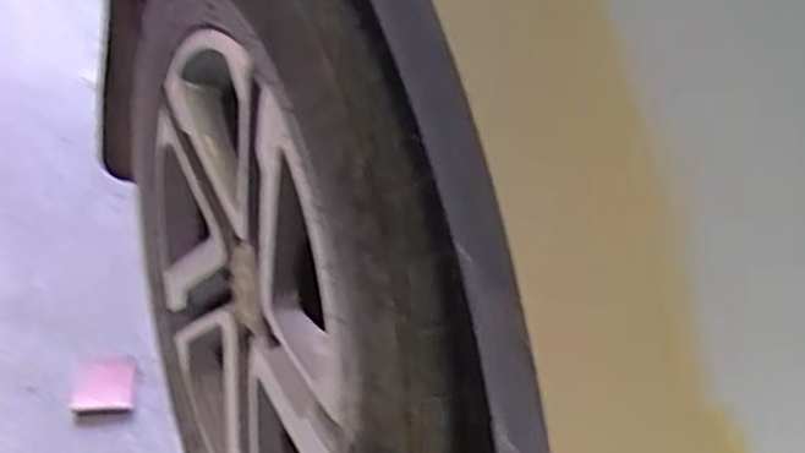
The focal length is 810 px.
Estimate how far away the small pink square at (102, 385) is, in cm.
100.9
